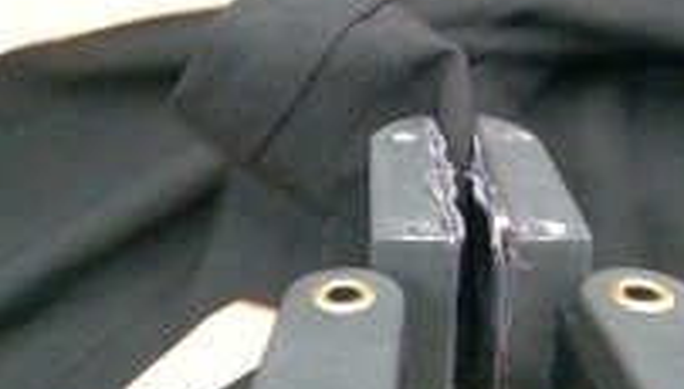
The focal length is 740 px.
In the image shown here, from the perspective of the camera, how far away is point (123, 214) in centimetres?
23.4

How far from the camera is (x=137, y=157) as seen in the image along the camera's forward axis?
0.26 meters

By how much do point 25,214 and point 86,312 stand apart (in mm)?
46

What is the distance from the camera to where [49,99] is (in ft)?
0.91

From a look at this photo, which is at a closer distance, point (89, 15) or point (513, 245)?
point (513, 245)

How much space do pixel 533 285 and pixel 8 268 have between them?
7.87 inches

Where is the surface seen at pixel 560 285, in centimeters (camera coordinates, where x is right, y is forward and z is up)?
(2.4, 8.0, -1.0)

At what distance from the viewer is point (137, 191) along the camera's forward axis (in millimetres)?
240

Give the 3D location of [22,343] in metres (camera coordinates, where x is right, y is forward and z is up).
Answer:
(-0.093, 0.226, -0.043)

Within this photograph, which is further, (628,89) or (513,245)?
(628,89)

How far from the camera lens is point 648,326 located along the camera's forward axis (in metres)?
0.07

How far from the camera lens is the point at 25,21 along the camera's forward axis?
0.31m

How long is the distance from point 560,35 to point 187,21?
13.6cm

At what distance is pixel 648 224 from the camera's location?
0.674 ft

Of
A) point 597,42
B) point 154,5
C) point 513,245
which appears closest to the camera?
point 513,245

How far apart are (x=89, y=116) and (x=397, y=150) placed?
196 mm

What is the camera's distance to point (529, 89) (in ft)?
0.75
